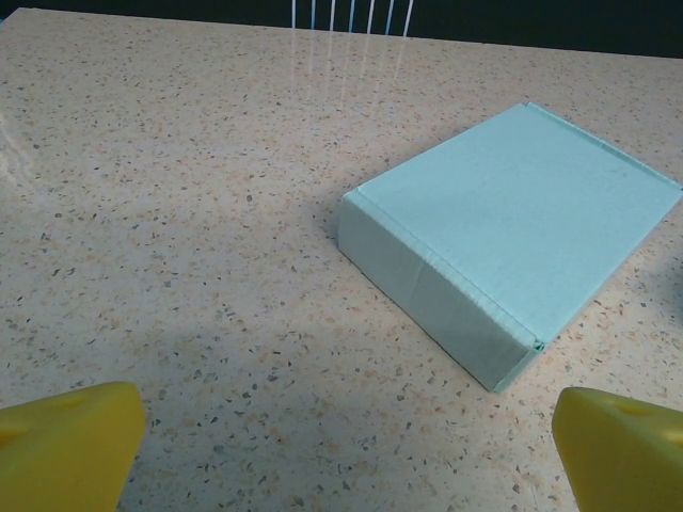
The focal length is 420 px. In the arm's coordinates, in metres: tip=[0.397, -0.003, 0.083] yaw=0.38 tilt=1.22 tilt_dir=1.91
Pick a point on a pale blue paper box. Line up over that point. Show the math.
Pale blue paper box: pixel (492, 235)
Where the gripper would land: (324, 490)
Error right in the image ≈ 0.066 m
Error up in the image ≈ 0.091 m
Image right, in the arm's axes = (cos(yaw), sin(yaw)) = (cos(0.38), sin(0.38)) = (0.929, 0.371)
Image up, in the arm's axes = (-sin(yaw), cos(yaw)) = (-0.371, 0.929)
Move = error right × image right + error up × image up = 0.066 × (0.929, 0.371) + 0.091 × (-0.371, 0.929) = (0.028, 0.109) m
New position = tip + move = (0.397, -0.003) + (0.028, 0.109) = (0.425, 0.106) m
Distance to move = √(0.028² + 0.109²) = 0.113 m
Lined up already (within 0.02 m)? 0.113 ≥ 0.02, so no
